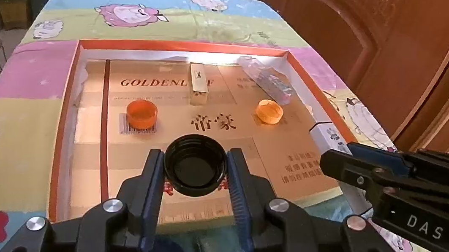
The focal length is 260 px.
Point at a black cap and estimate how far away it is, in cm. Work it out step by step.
Position in the image: (194, 165)
Edges: (195, 134), (195, 197)
Apparent span = 197 − 134 = 63 px
Actual span ≈ 3.1 cm
Distance from the camera = focal length × actual span / apparent span = 260 × 3.1 / 63 = 12.8 cm
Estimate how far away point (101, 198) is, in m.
0.182
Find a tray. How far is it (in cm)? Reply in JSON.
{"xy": [63, 115], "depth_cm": 20.8}
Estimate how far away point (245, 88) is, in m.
0.332
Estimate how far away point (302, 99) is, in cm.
33.6
